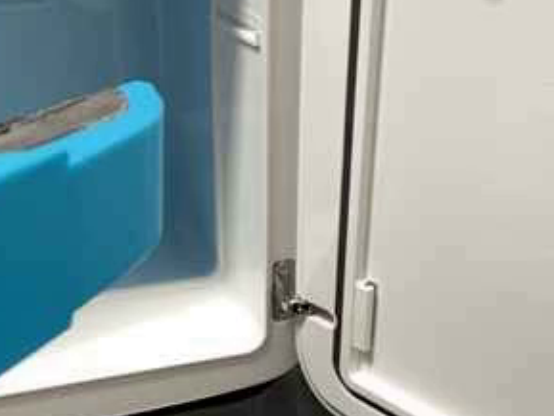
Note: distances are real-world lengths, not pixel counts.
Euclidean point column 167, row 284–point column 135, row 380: 0.084 m
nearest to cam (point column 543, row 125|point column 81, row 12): Point column 543, row 125
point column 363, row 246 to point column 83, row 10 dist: 0.273 m
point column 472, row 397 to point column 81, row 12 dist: 0.344 m
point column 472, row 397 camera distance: 0.358 m
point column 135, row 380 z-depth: 0.419 m
